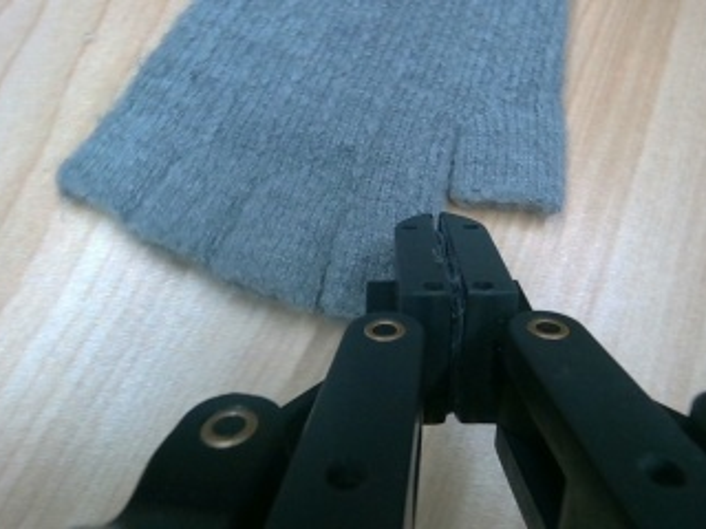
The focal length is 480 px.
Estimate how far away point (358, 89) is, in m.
0.131
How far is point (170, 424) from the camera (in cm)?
10.2
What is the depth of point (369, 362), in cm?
6.7
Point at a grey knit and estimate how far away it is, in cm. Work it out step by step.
Position in the image: (312, 113)
Opposite edges: (71, 157), (563, 157)
Span in pixels = 563 - 71 = 492 px
True span ≈ 12.6 cm
Distance = focal length * true span / span in pixels = 480 * 12.6 / 492 = 12.3 cm
